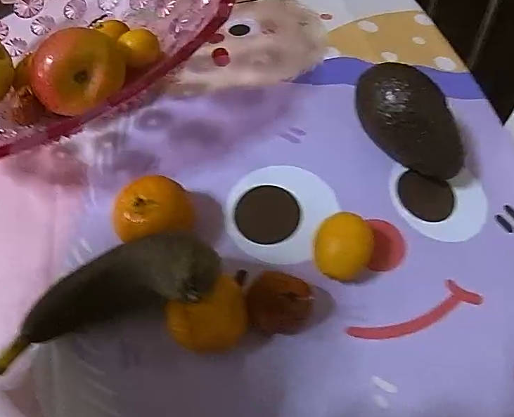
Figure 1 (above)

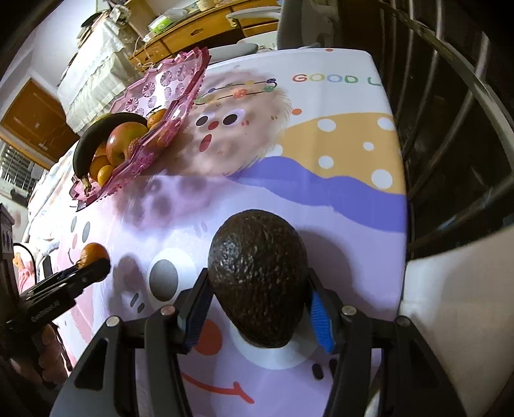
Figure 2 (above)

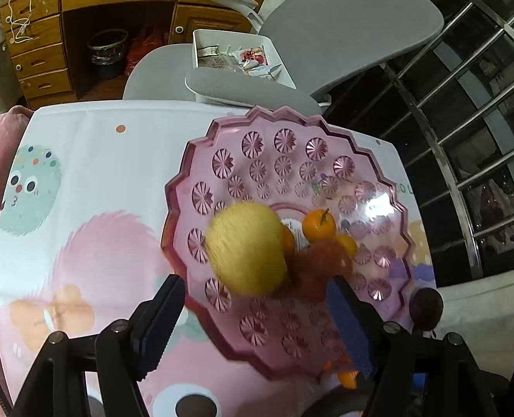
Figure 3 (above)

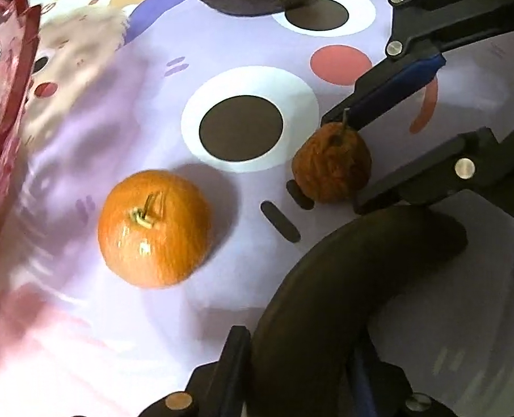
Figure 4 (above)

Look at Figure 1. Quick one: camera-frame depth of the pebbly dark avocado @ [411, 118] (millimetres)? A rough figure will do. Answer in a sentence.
I'd say 235 mm.

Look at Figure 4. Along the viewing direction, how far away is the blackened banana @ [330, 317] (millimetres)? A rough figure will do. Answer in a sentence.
The depth is 99 mm.

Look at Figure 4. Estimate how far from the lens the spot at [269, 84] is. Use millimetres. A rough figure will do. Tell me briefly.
Looks like 175 mm.

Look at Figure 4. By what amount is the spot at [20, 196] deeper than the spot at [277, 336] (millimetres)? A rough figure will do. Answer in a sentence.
Depth difference is 71 mm.

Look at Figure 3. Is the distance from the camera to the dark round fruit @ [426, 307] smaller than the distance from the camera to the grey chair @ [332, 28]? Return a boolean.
True

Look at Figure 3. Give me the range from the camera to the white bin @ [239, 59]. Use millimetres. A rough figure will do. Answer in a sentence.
I'd say 632 mm.

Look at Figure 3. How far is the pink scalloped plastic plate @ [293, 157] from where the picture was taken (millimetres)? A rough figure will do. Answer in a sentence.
I'd estimate 279 mm.

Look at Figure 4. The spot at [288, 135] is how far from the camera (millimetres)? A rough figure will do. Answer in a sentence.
It's 161 mm away.

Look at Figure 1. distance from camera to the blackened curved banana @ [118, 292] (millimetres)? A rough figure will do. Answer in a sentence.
I'd say 203 mm.

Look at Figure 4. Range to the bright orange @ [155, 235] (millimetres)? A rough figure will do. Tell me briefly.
Depth: 112 mm.

